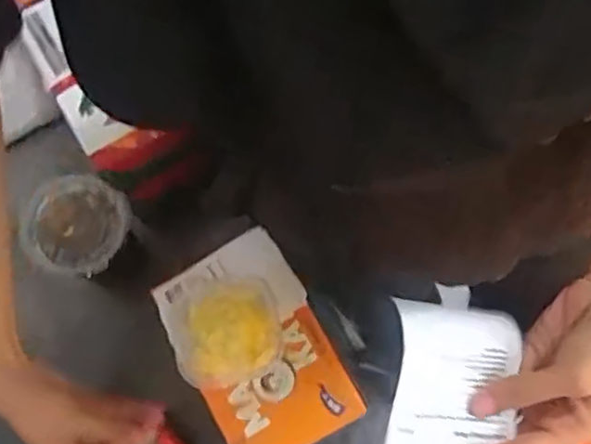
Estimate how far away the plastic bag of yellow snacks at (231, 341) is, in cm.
51.2
